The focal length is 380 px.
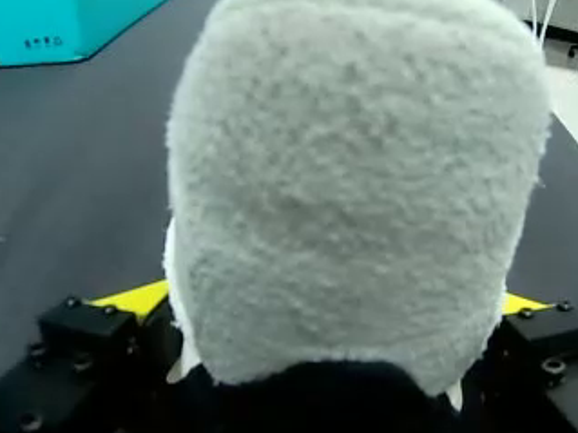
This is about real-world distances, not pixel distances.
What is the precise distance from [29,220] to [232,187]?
0.17 metres

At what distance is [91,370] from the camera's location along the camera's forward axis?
6.3 centimetres

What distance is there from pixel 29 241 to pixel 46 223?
13 millimetres

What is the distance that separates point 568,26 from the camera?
242.5cm

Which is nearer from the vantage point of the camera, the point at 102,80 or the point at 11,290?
the point at 11,290

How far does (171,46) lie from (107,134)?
0.15 meters

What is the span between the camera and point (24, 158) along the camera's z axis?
0.649 feet

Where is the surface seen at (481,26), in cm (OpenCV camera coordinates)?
(2.5, -2.4, 4.0)

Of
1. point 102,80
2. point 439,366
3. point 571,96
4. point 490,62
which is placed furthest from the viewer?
point 571,96

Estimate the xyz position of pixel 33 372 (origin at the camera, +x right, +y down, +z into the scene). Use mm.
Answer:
(-50, 33, 58)

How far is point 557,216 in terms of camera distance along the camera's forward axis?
0.17 metres

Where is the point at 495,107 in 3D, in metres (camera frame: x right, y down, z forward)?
(0.028, -0.014, 0.044)

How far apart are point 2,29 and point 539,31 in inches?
139.12

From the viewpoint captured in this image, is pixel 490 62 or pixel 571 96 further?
pixel 571 96

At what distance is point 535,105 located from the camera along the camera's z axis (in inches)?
1.76

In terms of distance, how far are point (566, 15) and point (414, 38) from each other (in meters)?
3.76

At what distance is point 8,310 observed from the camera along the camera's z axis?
0.420 ft

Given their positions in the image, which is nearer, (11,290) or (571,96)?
(11,290)

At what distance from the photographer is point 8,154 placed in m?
0.20

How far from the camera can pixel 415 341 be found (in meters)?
0.06

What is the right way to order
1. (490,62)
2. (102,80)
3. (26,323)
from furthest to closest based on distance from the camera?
(102,80) > (26,323) > (490,62)

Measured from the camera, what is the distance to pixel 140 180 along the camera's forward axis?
188mm

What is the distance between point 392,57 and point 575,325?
6.8 centimetres
